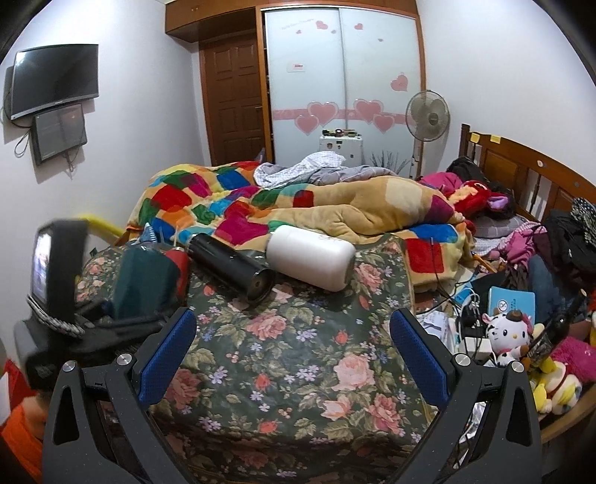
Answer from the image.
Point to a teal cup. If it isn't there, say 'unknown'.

(143, 281)

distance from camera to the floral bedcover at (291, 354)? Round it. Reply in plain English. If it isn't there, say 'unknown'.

29 cm or so.

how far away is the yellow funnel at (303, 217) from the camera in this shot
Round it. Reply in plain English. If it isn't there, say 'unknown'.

unknown

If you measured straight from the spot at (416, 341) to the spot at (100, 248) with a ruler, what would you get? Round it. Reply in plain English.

About 175 cm.

